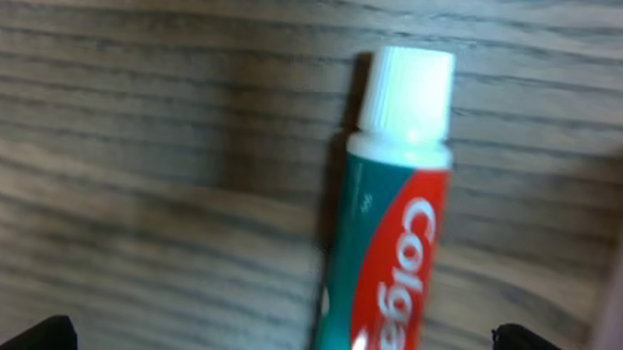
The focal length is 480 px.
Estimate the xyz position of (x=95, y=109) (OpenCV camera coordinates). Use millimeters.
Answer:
(-51, -16, 111)

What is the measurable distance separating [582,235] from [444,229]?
0.034 meters

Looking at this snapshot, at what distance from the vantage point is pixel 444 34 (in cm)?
11.0

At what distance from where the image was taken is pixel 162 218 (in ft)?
0.379

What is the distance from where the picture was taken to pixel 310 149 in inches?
4.48

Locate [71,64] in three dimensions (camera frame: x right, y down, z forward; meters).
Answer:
(-0.056, -0.026, 0.108)

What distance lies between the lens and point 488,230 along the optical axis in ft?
0.389

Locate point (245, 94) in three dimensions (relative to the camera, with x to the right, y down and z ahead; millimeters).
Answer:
(-15, -19, 111)

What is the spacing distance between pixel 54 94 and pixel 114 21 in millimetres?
22

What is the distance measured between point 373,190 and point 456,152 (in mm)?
24

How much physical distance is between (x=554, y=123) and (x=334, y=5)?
58mm

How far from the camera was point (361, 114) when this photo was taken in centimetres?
10.9

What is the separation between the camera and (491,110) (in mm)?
113

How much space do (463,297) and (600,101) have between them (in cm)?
5.6

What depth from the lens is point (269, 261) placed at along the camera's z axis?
0.118 m

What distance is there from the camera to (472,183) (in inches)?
4.58

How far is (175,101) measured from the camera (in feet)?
0.363

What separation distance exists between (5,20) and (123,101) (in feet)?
0.107
